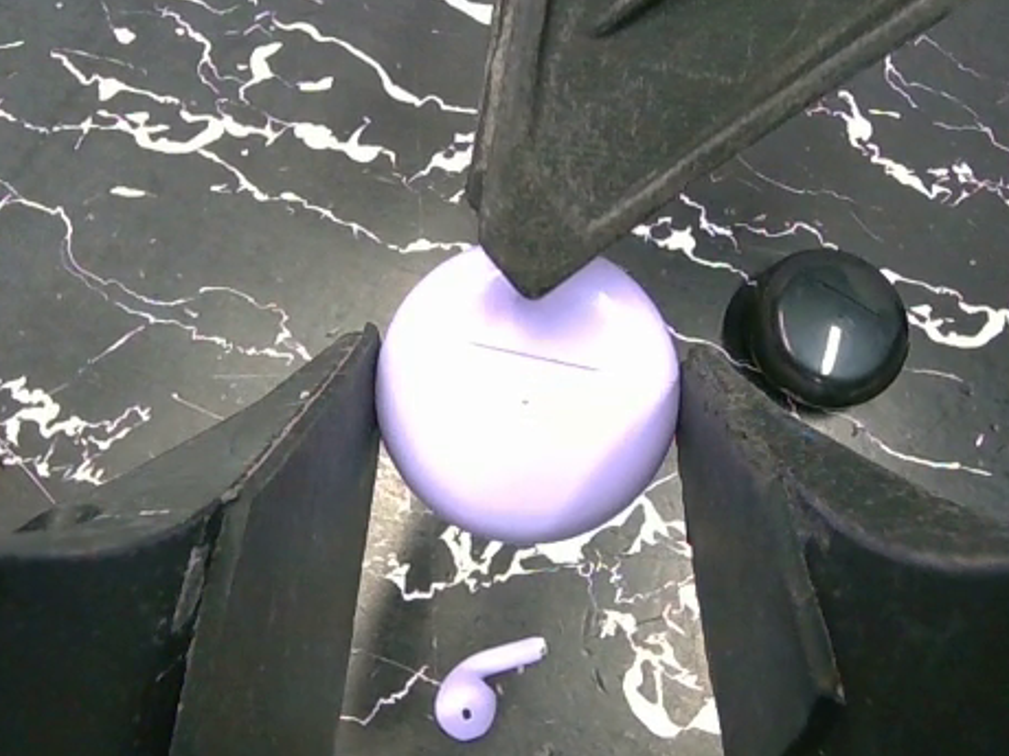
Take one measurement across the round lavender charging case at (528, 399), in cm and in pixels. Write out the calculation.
Actual span: about 4.6 cm
Edges: (378, 386), (676, 412)
Span in the image = sqrt((676 - 378)^2 + (412 - 386)^2) = 299 px
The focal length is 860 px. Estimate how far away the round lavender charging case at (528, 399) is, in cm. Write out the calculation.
Depth = focal length * actual span / span in the image = 860 * 4.6 / 299 = 13.2 cm
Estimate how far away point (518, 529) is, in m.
0.133
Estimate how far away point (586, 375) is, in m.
0.130
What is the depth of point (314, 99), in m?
0.287
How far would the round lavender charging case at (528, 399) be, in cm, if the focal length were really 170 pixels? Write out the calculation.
Depth = focal length * actual span / span in the image = 170 * 4.6 / 299 = 2.6 cm
